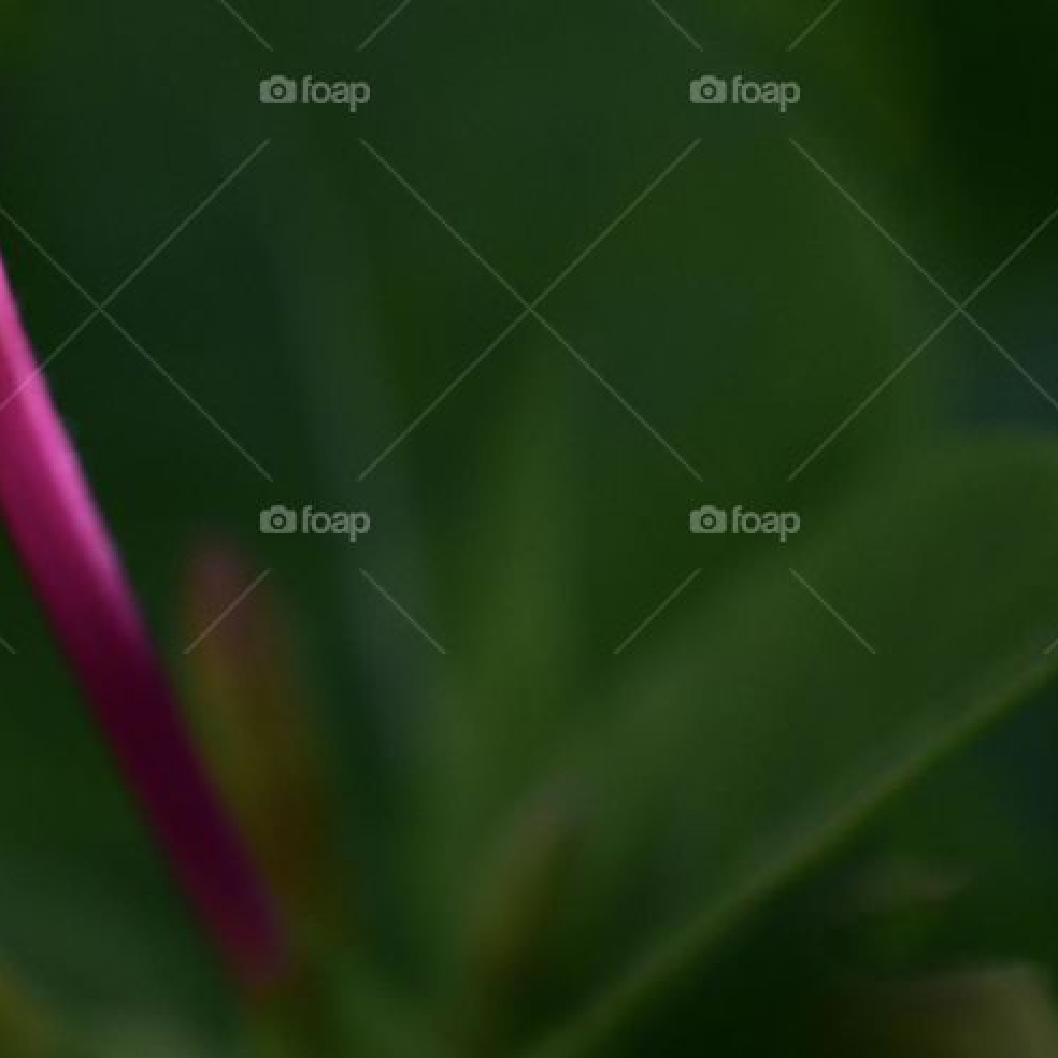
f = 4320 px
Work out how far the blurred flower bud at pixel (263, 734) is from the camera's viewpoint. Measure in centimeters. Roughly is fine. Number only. 13
